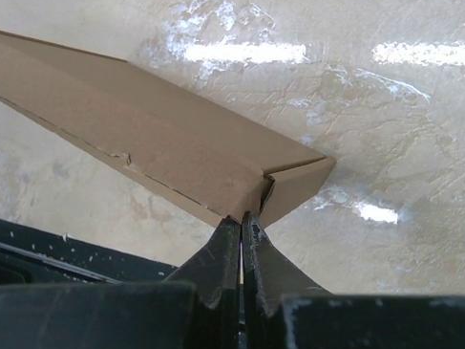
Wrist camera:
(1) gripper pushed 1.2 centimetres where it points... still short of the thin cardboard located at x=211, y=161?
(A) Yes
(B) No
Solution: (A)
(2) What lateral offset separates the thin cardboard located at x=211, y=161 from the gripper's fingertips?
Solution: 1.3 centimetres to the left
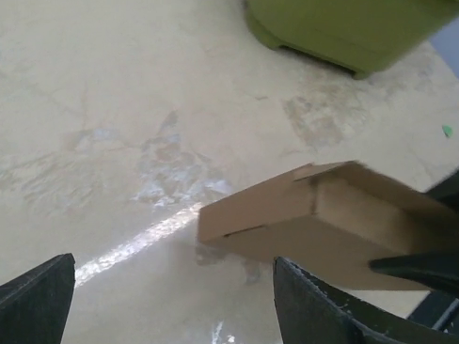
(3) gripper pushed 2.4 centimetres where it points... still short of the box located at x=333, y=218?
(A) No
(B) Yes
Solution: (B)
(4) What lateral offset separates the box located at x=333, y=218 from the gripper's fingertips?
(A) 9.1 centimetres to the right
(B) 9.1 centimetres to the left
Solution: (A)
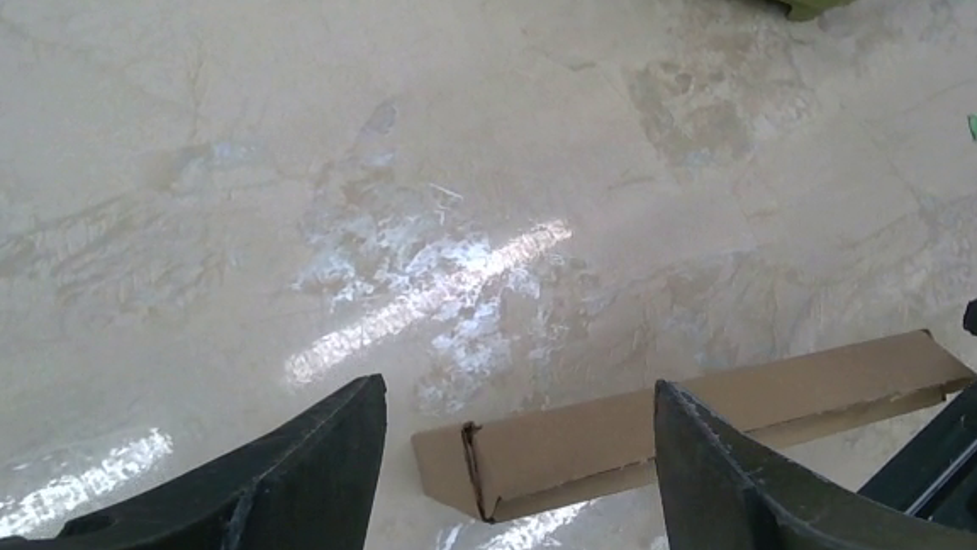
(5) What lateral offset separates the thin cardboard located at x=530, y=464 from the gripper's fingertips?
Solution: 0.1 centimetres to the right
